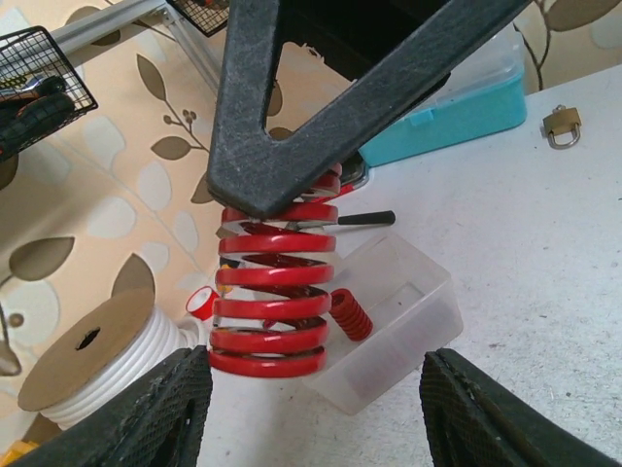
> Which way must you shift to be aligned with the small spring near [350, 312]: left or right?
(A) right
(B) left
(A) right
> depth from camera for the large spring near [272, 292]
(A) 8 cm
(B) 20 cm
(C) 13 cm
(A) 8 cm
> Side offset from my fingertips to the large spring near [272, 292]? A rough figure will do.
left by 1 cm
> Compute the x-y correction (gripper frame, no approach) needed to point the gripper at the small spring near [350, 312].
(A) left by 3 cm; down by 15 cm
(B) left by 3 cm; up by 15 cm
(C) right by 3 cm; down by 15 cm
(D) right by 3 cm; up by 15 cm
(C) right by 3 cm; down by 15 cm
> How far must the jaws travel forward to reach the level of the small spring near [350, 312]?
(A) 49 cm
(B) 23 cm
(B) 23 cm
